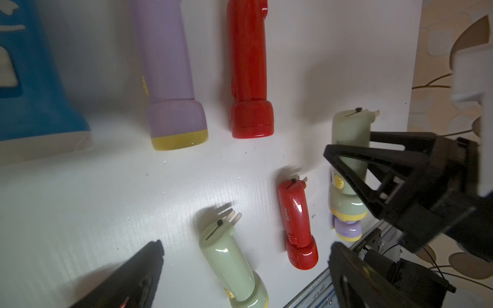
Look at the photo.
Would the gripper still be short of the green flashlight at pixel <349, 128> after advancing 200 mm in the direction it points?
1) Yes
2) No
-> 2
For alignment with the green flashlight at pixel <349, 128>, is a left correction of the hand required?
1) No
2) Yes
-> 1
